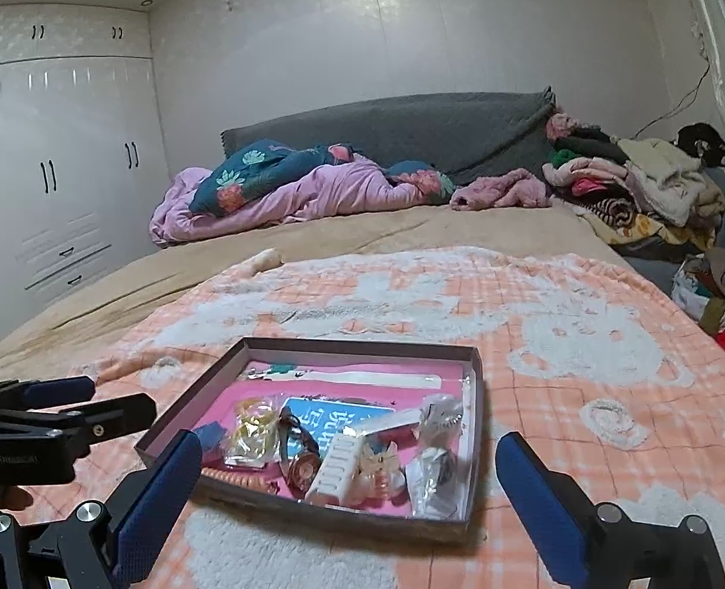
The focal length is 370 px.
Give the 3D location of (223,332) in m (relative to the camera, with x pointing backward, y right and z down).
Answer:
(-0.585, -0.236, 0.061)

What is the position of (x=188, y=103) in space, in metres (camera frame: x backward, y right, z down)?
(-2.426, -1.380, -1.601)

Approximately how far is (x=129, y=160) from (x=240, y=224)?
1597 mm

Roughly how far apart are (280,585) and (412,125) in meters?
2.186

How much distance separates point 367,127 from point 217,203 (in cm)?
103.8

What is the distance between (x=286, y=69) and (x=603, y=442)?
8.795ft

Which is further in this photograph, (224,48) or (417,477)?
(224,48)

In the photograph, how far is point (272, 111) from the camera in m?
2.309

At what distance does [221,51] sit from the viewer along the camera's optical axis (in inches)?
87.15

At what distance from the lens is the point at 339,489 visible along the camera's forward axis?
22.7 centimetres

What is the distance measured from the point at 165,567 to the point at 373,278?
0.630 m

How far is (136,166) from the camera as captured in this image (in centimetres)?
235.1

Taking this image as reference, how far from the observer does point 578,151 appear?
1460 mm

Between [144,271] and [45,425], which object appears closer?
[45,425]

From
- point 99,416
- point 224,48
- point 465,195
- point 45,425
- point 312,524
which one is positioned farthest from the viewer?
point 224,48

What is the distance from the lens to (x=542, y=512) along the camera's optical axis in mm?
73

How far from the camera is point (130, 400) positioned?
14.4 centimetres

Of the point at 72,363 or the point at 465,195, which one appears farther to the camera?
the point at 465,195

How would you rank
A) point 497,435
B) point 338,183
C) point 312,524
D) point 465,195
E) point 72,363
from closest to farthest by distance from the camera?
point 312,524 → point 497,435 → point 72,363 → point 465,195 → point 338,183

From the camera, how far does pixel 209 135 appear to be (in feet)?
8.178

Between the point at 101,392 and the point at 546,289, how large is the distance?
2.549 ft

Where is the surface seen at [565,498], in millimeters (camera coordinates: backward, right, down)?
(-68, 51, 48)

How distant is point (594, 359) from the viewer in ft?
1.265
